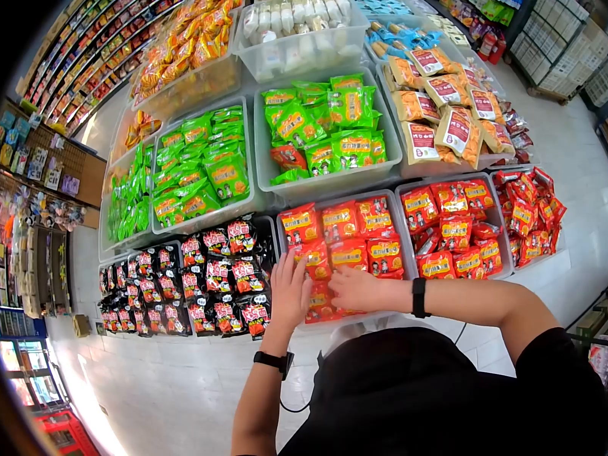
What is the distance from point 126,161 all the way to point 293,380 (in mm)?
1390

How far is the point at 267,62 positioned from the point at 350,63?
0.200m

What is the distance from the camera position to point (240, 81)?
515mm

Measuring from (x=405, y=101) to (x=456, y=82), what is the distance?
0.149m

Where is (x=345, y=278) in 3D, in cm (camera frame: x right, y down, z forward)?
(8.3, 10.5, 46.6)

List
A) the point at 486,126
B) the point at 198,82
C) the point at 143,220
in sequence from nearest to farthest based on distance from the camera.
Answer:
the point at 486,126 < the point at 198,82 < the point at 143,220

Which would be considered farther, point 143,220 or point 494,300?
point 143,220

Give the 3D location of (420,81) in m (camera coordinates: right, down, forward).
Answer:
(0.253, -0.340, 0.408)

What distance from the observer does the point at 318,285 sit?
21.08 inches

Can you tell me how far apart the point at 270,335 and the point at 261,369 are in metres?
0.077

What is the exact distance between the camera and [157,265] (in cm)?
64.3

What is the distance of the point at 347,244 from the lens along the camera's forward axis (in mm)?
538

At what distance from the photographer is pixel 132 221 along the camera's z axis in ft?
1.711

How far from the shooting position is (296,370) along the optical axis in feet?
4.284

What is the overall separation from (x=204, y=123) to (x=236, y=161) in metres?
0.184

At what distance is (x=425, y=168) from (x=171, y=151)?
0.678 m

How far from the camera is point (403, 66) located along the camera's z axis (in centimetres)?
40.6

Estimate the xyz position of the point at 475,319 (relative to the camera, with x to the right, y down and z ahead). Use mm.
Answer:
(260, 144, 268)

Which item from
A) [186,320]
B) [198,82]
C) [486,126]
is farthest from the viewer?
[186,320]

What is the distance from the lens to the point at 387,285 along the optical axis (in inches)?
14.87

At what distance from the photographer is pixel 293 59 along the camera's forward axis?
44.5cm

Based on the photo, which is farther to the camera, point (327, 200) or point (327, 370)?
point (327, 200)

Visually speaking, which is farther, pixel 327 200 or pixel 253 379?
pixel 327 200
